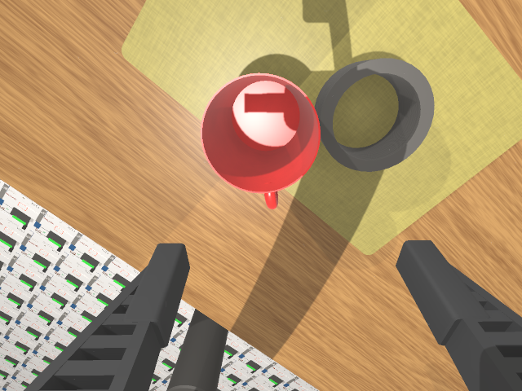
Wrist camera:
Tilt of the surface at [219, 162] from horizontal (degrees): 89°
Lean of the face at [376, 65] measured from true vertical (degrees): 90°
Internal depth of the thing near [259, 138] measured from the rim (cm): 10.2 cm
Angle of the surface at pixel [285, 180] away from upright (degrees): 1°
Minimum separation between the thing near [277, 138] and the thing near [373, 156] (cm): 0.9 cm
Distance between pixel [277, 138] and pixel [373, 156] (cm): 10.1 cm
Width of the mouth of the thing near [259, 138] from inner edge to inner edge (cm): 8.5 cm
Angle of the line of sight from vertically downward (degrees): 24°
